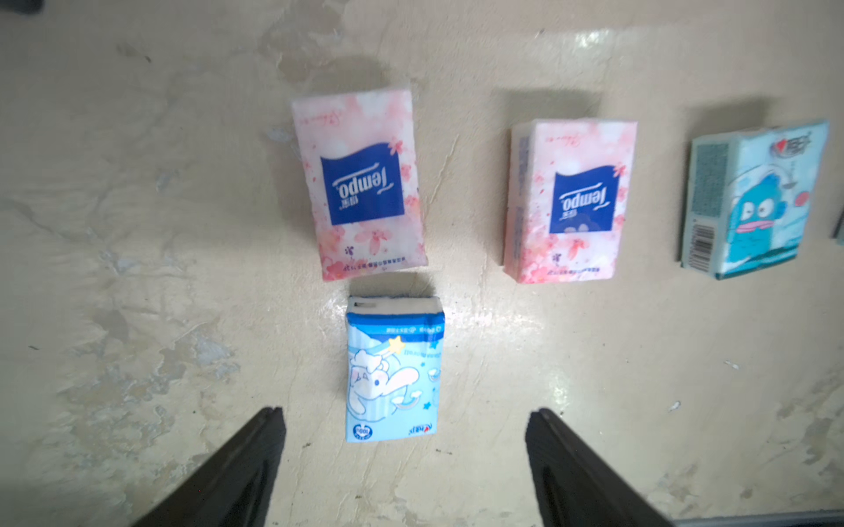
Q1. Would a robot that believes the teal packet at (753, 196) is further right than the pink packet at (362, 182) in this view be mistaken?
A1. no

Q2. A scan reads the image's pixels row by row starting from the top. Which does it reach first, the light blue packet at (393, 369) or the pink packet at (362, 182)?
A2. the pink packet

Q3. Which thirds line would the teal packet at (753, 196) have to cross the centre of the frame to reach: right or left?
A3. left

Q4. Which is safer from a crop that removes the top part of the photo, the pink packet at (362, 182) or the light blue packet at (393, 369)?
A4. the light blue packet

